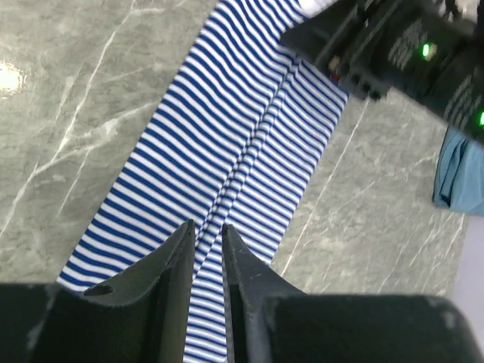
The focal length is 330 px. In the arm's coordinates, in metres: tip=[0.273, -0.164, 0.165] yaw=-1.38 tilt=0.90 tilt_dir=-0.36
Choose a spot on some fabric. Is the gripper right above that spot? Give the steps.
Fabric: pixel (234, 140)
Where the gripper would land: (115, 189)
Offset right in the picture ≈ 0.111 m
Offset up in the picture ≈ 0.042 m
Picture right, in the arm's axes = (cos(yaw), sin(yaw)) = (cos(-1.38), sin(-1.38)) = (0.190, -0.982)
Picture up, in the arm's axes = (-sin(yaw), cos(yaw)) = (0.982, 0.190)
Move = offset right * picture right + offset up * picture up = 0.111 * (0.190, -0.982) + 0.042 * (0.982, 0.190) = (0.062, -0.101) m
New position = tip + move = (0.273, -0.164) + (0.062, -0.101) = (0.335, -0.265) m
Length of the move = sqrt(0.062^2 + (-0.101)^2) = 0.119 m
Lined up (within 0.02 m)? 0.119 >= 0.02, so no
